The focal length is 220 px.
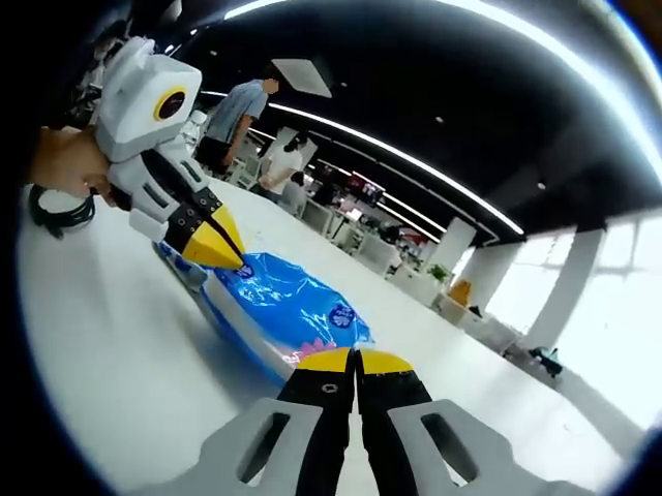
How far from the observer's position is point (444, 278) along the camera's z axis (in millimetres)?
3521

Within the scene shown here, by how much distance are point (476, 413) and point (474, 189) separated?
15.223 ft

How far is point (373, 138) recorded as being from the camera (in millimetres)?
4122

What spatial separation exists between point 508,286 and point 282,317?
4.802 m

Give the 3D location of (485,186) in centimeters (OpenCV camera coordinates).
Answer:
(260.6, -126.6, 356.5)

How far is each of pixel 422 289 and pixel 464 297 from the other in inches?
27.32

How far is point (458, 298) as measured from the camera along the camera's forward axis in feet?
10.063

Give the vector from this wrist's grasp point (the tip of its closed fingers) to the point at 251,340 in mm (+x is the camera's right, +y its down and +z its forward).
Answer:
(-78, 4, 0)

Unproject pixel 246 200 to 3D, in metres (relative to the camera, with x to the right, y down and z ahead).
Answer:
(-0.410, -0.198, 0.774)

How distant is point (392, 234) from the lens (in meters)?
3.227

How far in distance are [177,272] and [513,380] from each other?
0.956 m

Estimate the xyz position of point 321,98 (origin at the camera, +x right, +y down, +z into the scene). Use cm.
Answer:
(-63.0, -317.7, 372.2)

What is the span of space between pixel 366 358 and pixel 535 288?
411.1 cm

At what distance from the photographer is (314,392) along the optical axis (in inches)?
2.57

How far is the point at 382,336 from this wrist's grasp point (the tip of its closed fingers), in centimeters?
26.8

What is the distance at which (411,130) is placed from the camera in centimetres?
342.8

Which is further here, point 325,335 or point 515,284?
point 515,284

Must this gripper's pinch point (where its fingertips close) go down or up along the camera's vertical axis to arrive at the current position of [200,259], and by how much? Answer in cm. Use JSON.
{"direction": "up", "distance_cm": 5.0}

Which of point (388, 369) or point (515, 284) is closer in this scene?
point (388, 369)

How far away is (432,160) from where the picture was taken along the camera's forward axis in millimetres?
3947

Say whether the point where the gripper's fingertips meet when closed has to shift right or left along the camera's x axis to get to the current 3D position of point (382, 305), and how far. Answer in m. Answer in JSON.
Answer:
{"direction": "right", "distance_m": 0.069}

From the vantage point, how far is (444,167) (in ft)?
12.925

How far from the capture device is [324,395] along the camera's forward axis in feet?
0.208

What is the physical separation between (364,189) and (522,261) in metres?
3.640

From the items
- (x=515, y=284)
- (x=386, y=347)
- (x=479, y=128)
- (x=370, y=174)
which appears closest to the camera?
(x=386, y=347)

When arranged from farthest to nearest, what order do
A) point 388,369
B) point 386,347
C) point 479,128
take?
point 479,128
point 386,347
point 388,369
